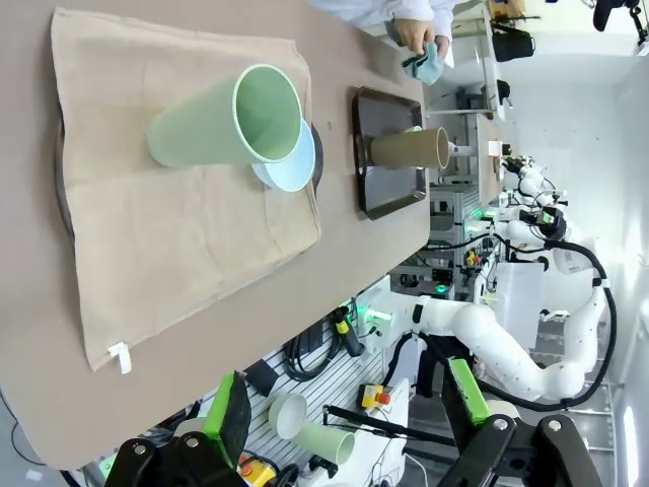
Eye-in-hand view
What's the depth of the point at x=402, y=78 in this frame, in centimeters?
94.8cm
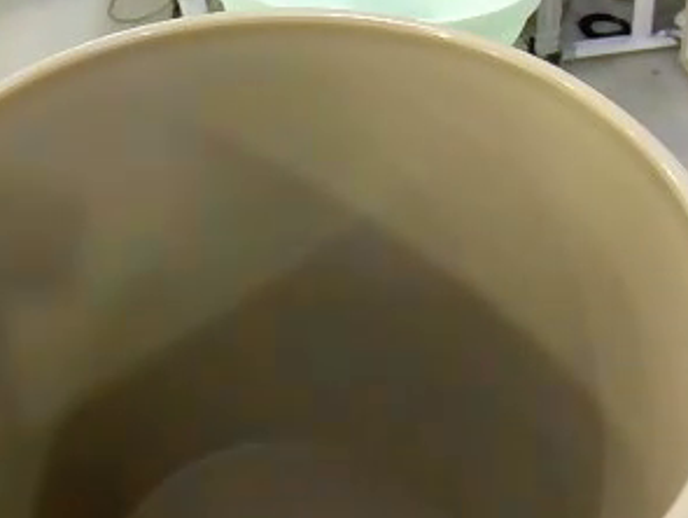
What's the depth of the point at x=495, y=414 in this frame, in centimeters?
13.2cm
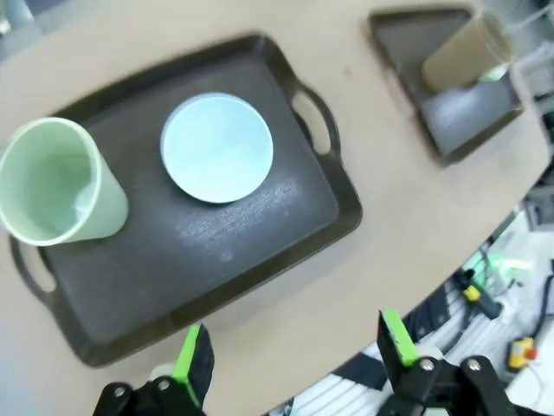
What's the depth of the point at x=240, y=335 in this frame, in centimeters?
35.6cm
